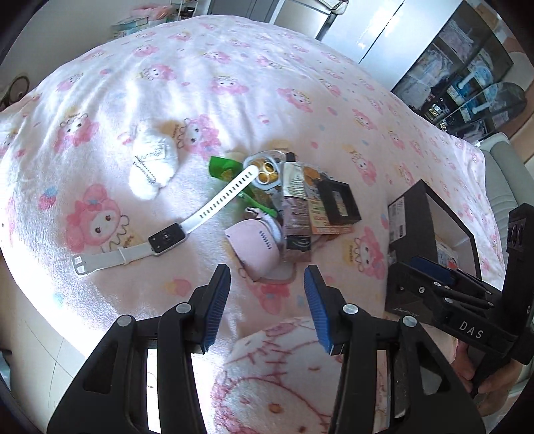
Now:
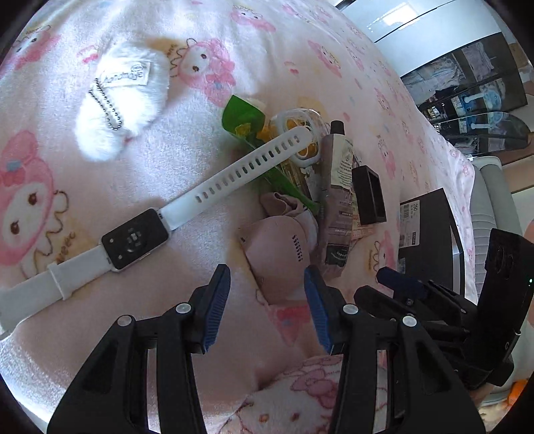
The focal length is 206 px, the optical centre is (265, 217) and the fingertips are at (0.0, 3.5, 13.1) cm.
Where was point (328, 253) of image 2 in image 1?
[289, 242]
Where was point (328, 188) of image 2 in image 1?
[283, 199]
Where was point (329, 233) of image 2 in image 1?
[286, 228]
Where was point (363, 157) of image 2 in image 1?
[333, 172]
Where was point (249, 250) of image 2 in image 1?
[233, 242]
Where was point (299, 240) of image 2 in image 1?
[265, 234]
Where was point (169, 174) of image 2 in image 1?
[184, 205]
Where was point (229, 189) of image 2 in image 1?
[217, 209]
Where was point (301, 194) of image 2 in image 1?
[262, 206]
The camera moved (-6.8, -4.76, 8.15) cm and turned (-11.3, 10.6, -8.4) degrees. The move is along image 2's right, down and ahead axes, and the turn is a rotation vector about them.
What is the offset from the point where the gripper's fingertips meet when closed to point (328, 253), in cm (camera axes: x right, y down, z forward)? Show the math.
Match in image 1: (289, 242)
Lens distortion: small
Without the rotation = (289, 242) rotated by (11.3, -10.6, 8.4) degrees = (250, 202)
Parallax in x = 250 - 328 = -78 px
Pixels from centre = 250 - 265 = -15 px
Depth = (focal length * move right - pixels from centre * move ahead) / parallax = (206 * (-6.8) - (-15) * 8.15) / (-78) = (-1400.8 - (-122.25)) / (-78) = -1278.55 / (-78) = 16.4 cm
Right of the camera: about 5.3 cm
Down from the camera: about 3.0 cm
Offset = (right, down, depth) - fingertips = (5.3, 3.0, 16.4) - (0.0, 3.5, 13.1) = (5.3, -0.5, 3.3) cm
Would closing now pinch that exact spot? no
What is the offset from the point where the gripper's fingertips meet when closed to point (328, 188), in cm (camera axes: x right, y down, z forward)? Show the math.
Match in image 1: (283, 199)
Lens distortion: small
Without the rotation = (283, 199) rotated by (11.3, -10.6, 8.4) degrees = (250, 157)
Parallax in x = 250 - 328 = -78 px
Pixels from centre = 250 - 265 = -15 px
Depth = (focal length * move right - pixels from centre * move ahead) / parallax = (206 * (-6.8) - (-15) * 8.15) / (-78) = (-1400.8 - (-122.25)) / (-78) = -1278.55 / (-78) = 16.4 cm
Right of the camera: about 5.3 cm
Down from the camera: about -2.5 cm
Offset = (right, down, depth) - fingertips = (5.3, -2.5, 16.4) - (0.0, 3.5, 13.1) = (5.3, -6.0, 3.3) cm
Would closing now pinch that exact spot? no
